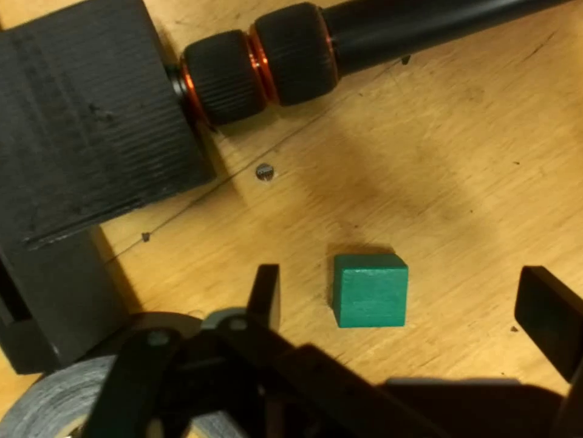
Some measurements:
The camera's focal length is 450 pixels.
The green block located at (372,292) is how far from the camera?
Estimated at 21.7 centimetres.

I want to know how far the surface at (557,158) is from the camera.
Its depth is about 22.9 centimetres.

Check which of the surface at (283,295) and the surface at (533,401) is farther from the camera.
The surface at (283,295) is the more distant one.

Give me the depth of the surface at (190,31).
Its depth is about 21.4 centimetres.

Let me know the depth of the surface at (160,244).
The surface at (160,244) sits about 23.5 centimetres away.

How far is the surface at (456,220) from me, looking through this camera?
Its depth is about 23.5 centimetres.

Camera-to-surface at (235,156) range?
Maybe 22.6 centimetres.

